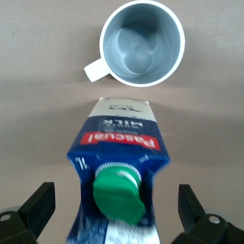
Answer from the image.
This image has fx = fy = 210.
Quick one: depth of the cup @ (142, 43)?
28.9 cm
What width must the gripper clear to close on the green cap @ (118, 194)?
3.2 cm
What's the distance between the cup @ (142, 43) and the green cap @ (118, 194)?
21.3 cm
